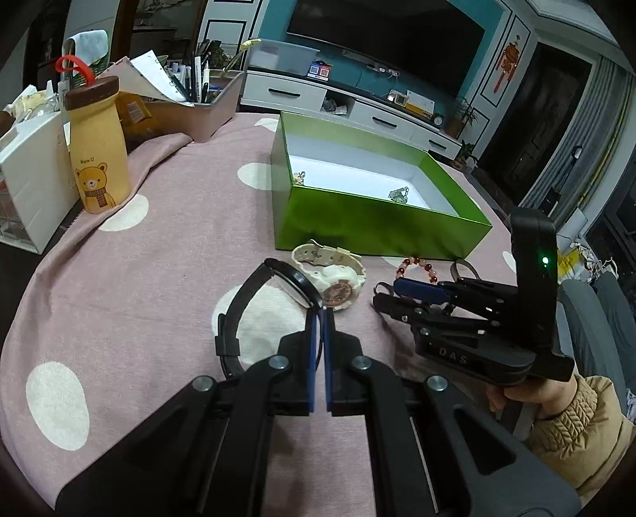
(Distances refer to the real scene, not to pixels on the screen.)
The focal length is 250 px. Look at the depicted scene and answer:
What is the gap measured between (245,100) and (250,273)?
176.8 centimetres

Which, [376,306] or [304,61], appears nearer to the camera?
[376,306]

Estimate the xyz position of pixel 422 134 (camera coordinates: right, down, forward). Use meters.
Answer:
(0.930, -1.041, 1.848)

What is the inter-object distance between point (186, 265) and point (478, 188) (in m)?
2.931

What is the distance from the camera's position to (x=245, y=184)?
286 mm

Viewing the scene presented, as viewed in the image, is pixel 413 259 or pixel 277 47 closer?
pixel 413 259

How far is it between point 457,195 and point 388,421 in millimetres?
367

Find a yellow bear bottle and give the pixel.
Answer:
(97,146)

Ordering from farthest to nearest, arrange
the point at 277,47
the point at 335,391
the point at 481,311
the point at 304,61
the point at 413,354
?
the point at 304,61
the point at 277,47
the point at 413,354
the point at 481,311
the point at 335,391

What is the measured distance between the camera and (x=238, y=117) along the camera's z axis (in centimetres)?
43.4

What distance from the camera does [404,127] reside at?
1.785 m

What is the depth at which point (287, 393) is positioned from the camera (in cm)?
6.8

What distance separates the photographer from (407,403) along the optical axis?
0.204 ft

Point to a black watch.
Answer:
(278, 278)

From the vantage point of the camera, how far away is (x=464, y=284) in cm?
19.8

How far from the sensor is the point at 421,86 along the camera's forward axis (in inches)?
68.71

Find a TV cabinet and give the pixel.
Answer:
[357, 107]

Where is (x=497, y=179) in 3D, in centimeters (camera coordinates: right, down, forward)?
(217.2, -88.3, 228.1)

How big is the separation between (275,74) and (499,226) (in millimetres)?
1642

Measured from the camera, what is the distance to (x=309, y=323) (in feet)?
0.346

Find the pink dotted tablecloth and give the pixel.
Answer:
(158,278)
